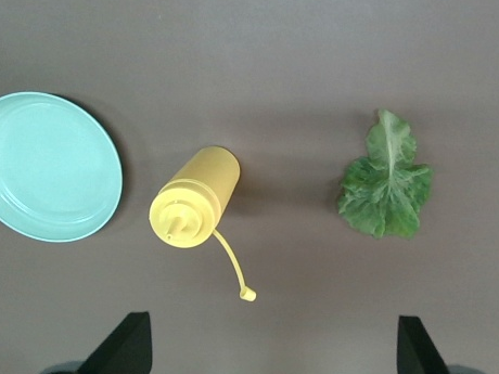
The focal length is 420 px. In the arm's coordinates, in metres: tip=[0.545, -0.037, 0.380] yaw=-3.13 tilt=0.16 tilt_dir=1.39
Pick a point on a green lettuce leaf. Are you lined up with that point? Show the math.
Green lettuce leaf: at (386, 187)
Where the gripper would land: (303, 138)
Offset right in the picture ≈ 0.105 m
Offset up in the picture ≈ -0.058 m
Picture right, in the arm's axes = (cos(yaw), sin(yaw)) = (cos(-3.13), sin(-3.13)) = (-1.000, -0.012)
Picture up, in the arm's axes = (-sin(yaw), cos(yaw)) = (0.012, -1.000)
Move = offset right * picture right + offset up * picture up = 0.105 * (-1.000, -0.012) + (-0.058) * (0.012, -1.000) = (-0.106, 0.057) m
Target = tip + move = (0.545, -0.037) + (-0.106, 0.057) = (0.439, 0.020) m
Length of the move = sqrt((-0.106)^2 + 0.057^2) = 0.120 m
Lined up (within 0.02 m)? 0.120 >= 0.02, so no
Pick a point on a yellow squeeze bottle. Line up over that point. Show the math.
Yellow squeeze bottle: at (187, 210)
Where the gripper would land: (303, 138)
Offset right in the picture ≈ -0.101 m
Offset up in the picture ≈ -0.034 m
Picture right, in the arm's axes = (cos(yaw), sin(yaw)) = (cos(-3.13), sin(-3.13)) = (-1.000, -0.012)
Picture up, in the arm's axes = (-sin(yaw), cos(yaw)) = (0.012, -1.000)
Move = offset right * picture right + offset up * picture up = -0.101 * (-1.000, -0.012) + (-0.034) * (0.012, -1.000) = (0.101, 0.035) m
Target = tip + move = (0.545, -0.037) + (0.101, 0.035) = (0.646, -0.002) m
Length of the move = sqrt(0.101^2 + 0.035^2) = 0.107 m
Lined up to begin with (within 0.02 m)? 0.107 >= 0.02, so no
